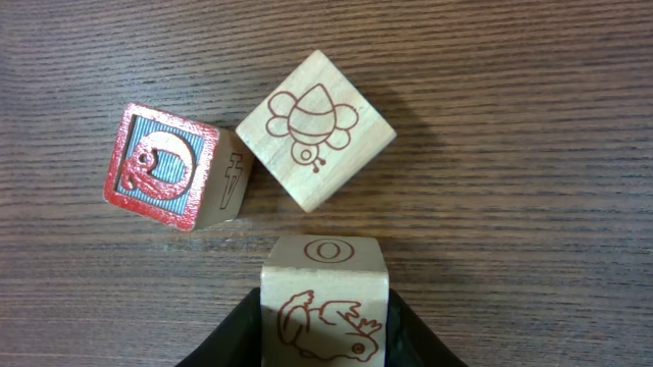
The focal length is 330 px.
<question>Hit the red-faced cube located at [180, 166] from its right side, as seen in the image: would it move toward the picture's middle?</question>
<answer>no</answer>
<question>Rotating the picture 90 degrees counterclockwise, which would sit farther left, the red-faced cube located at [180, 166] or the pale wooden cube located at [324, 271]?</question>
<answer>the red-faced cube</answer>
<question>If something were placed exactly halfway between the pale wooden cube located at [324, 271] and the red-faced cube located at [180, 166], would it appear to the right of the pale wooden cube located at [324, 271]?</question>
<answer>no</answer>
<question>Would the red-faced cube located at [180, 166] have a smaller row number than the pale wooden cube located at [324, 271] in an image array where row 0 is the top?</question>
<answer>yes</answer>
